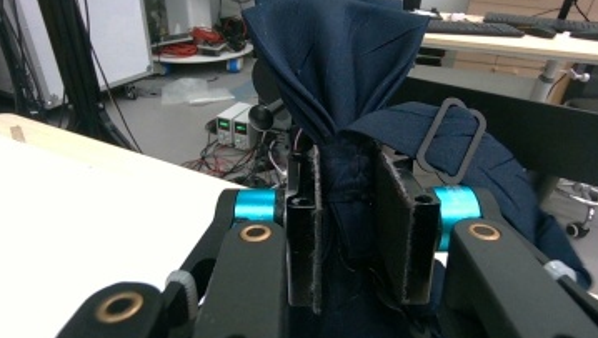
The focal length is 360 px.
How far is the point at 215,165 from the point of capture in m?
1.604

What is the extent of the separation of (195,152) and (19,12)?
2.697 feet

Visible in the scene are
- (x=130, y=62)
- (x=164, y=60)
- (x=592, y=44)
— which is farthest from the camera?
(x=164, y=60)

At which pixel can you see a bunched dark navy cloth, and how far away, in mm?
(332, 55), 97 mm

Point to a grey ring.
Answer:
(452,140)

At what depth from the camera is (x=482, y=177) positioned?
0.094m

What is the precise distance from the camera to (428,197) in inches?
3.01

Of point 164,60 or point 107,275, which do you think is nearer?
point 107,275

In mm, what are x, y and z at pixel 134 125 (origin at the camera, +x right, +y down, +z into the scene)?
(-859, -227, 1909)

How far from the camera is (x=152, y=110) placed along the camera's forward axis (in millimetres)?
2078

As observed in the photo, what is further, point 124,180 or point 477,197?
point 124,180

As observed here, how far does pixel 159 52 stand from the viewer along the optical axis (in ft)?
8.192

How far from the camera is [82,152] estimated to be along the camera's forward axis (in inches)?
18.29

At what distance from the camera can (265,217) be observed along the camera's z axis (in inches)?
3.29

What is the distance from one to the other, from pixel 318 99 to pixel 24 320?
0.901 ft

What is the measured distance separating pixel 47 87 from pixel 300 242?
1564 mm

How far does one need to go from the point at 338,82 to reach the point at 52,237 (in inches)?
12.95

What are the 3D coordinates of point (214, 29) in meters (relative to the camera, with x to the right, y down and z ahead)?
(-0.637, -1.056, 2.724)

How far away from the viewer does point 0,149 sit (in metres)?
0.448
